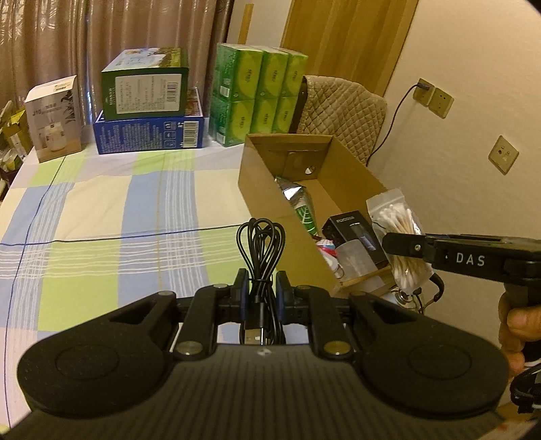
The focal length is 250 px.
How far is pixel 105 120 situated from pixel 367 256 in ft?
2.06

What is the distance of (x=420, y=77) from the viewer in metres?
0.72

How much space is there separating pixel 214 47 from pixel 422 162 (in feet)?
4.17

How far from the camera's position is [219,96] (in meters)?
0.59

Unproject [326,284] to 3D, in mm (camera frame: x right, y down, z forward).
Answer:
(74, 83, 289)

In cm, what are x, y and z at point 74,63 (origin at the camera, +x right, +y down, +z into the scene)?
(-111.6, -89.0, 96.0)

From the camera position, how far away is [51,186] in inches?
16.78

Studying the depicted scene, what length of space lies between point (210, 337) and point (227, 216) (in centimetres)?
43.2

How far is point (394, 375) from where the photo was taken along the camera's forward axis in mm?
45

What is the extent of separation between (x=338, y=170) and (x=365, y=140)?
523 millimetres

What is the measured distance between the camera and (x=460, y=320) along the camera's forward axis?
66.4cm

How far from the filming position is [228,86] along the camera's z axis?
1.804ft

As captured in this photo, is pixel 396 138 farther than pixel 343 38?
Yes

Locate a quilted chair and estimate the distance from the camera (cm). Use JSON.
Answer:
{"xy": [338, 112], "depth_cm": 83.9}

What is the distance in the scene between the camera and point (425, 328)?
0.06 m

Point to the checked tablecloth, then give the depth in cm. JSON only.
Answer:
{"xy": [101, 210], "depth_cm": 42.6}

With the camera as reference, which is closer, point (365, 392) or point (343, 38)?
point (365, 392)

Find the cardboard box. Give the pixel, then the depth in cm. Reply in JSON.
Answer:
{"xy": [264, 190], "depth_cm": 42.1}

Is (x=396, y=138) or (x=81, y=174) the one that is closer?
(x=81, y=174)

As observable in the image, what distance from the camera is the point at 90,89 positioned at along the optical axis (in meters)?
1.14

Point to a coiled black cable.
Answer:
(260, 244)
